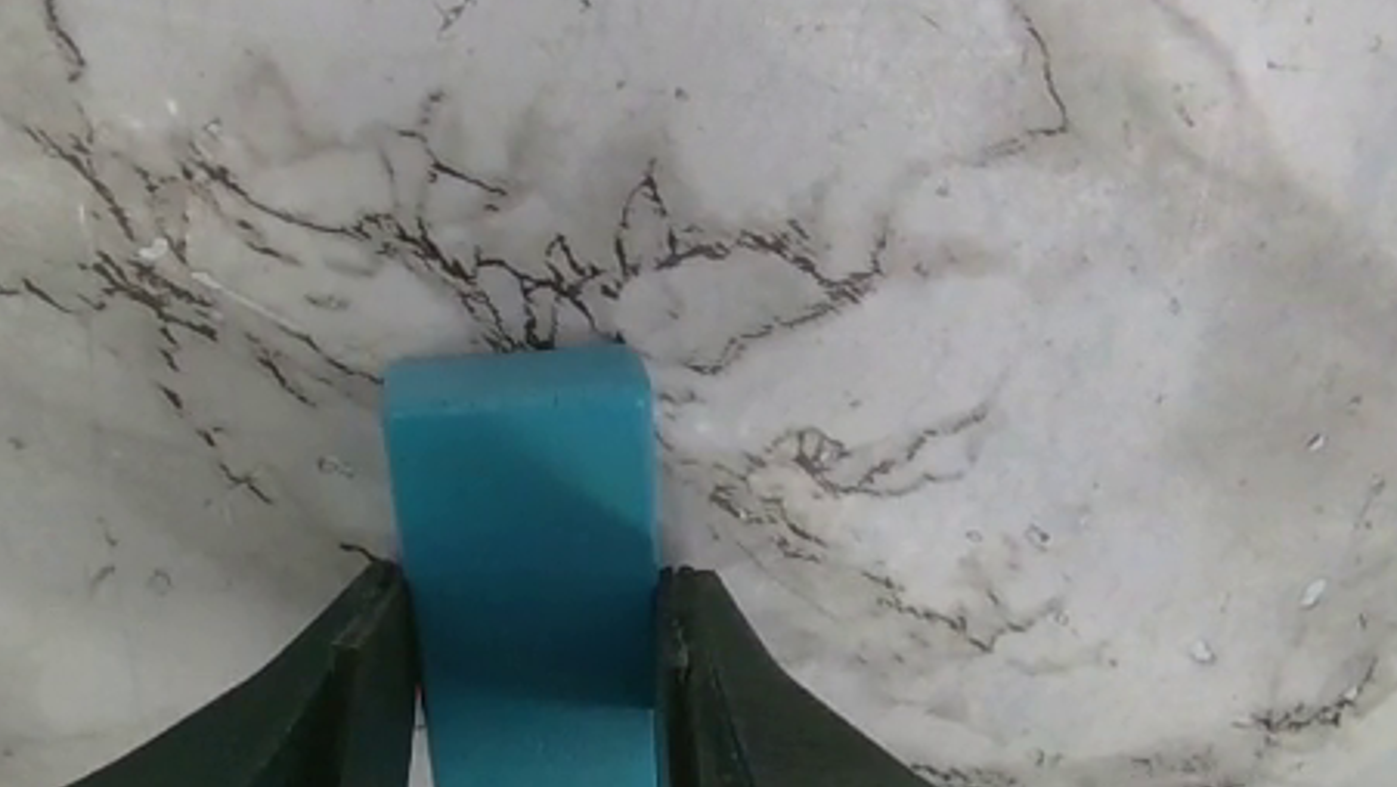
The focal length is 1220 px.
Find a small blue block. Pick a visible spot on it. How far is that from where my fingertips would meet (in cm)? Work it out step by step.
Where the fingertips would meet: pixel (540, 595), depth ~ 14.9 cm
Small blue block: pixel (521, 457), depth ~ 12.9 cm
Ahead = object depth - fingertip depth = 12.9 - 14.9 = -2.0 cm
Right of the fingertips ~ -0.1 cm
Down from the fingertips ~ -1.7 cm
Total distance = sqrt(ahead**2 + right**2 + down**2) = sqrt((-2.0)**2 + (-0.1)**2 + (-1.7)**2) = 2.6 cm
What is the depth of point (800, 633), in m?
0.162
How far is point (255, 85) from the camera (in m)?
0.127
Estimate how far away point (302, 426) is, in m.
0.143
